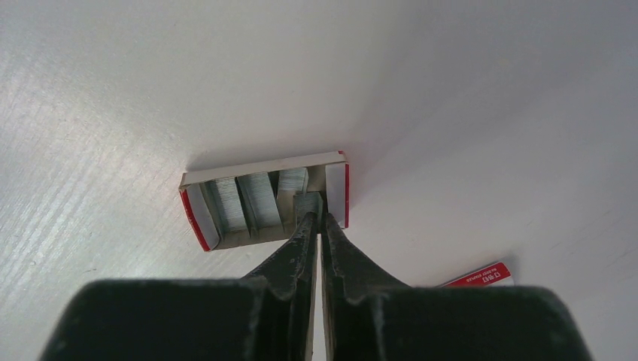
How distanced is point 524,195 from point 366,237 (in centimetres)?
9.0

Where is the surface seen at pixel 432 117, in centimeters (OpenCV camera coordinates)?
(4.8, -2.7, 13.8)

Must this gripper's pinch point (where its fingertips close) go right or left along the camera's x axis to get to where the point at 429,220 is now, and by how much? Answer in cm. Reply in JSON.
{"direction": "right", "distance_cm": 5.9}

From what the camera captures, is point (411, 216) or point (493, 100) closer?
point (493, 100)

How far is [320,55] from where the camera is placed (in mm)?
117

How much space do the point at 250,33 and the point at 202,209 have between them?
7.2cm

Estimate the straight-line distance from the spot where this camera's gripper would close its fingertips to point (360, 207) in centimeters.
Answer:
2.3

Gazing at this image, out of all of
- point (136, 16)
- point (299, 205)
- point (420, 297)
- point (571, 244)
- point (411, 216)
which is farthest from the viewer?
point (571, 244)

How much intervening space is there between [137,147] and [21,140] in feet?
0.12

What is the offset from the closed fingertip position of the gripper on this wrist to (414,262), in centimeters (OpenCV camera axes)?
(5.6, 3.1, 3.9)

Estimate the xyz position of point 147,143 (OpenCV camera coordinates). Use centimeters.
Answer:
(-6.7, -1.4, 12.4)

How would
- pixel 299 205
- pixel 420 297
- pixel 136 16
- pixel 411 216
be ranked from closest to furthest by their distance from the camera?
pixel 420 297 → pixel 136 16 → pixel 299 205 → pixel 411 216

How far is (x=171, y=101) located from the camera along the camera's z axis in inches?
4.60

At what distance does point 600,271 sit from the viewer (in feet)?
0.75

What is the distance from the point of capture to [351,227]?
6.50 inches

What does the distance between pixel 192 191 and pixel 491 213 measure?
0.15 meters

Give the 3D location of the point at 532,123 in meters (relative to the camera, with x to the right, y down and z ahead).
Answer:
(0.098, -0.027, 0.149)

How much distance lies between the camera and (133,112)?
0.12 m

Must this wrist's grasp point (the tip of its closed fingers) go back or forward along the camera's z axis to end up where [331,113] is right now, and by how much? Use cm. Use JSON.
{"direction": "back", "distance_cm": 2.0}

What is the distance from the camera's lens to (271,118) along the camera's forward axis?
12.7 centimetres

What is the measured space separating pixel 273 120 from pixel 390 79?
0.159 ft

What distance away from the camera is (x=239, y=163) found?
0.14 m

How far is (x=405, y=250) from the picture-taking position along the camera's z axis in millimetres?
181

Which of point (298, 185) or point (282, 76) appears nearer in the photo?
point (282, 76)

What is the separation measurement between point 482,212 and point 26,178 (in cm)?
20.9

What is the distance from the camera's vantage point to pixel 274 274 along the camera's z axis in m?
0.08

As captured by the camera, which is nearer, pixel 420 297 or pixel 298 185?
pixel 420 297
